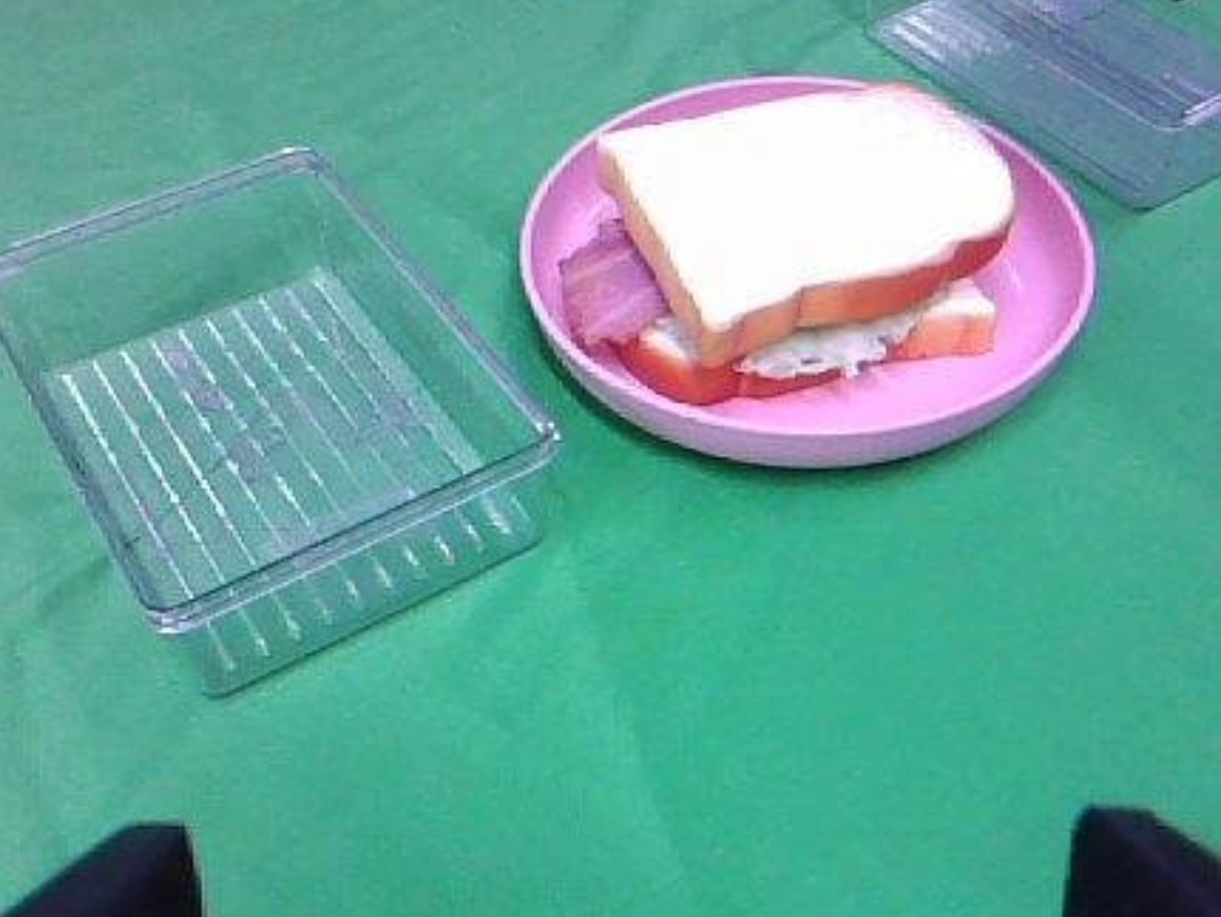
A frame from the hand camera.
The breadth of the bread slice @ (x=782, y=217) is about 14 cm.
